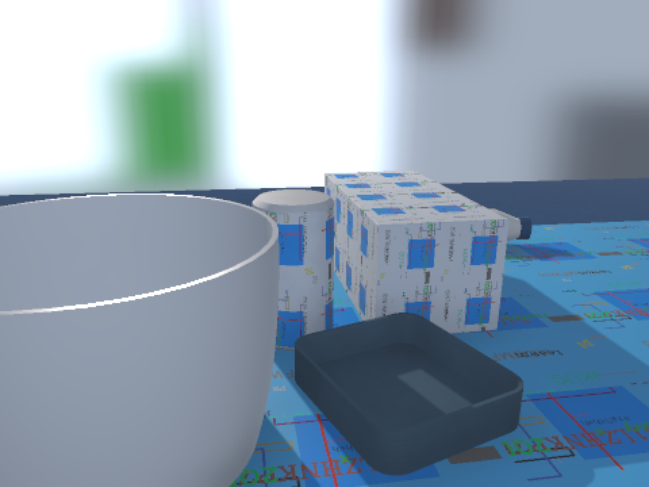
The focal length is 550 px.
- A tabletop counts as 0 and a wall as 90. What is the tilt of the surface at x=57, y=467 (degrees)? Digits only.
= 84
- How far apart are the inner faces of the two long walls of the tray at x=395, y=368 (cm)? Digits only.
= 10.8
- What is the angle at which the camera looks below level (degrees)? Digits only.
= 18
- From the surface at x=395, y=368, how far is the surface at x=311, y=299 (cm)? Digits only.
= 8.4
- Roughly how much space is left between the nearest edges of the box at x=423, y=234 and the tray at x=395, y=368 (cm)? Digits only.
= 1.0
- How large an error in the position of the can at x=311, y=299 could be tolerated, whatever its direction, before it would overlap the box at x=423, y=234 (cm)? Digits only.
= 3.2
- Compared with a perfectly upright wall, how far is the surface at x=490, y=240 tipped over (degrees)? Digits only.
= 0
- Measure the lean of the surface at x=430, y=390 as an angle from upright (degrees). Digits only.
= 90
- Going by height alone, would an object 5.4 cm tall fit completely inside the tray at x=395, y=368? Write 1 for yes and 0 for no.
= 0
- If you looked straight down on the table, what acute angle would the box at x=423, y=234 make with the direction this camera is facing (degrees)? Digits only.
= 11
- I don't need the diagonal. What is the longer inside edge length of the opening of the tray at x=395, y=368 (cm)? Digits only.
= 12.5
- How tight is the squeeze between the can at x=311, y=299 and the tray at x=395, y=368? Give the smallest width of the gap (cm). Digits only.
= 2.3
